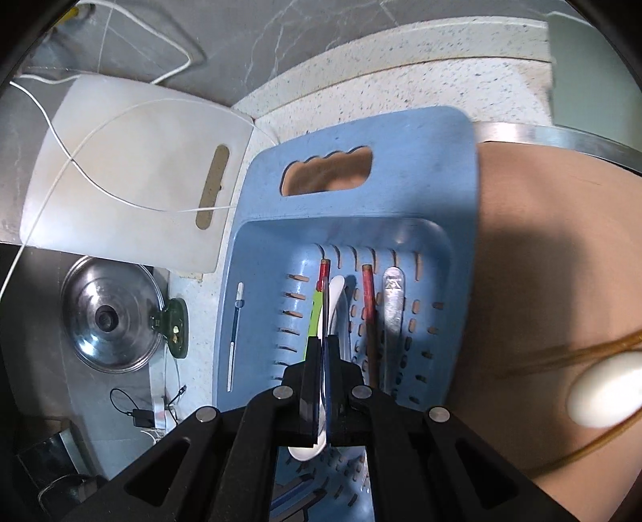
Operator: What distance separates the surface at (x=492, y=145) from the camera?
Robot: Approximately 122 mm.
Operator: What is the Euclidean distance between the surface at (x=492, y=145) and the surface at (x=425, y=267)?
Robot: Approximately 104 mm.
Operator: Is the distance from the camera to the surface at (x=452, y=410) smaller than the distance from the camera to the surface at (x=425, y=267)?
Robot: Yes.
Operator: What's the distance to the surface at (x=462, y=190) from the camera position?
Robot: Approximately 86 mm.
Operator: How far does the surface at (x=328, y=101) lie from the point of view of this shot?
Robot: Approximately 252 mm.
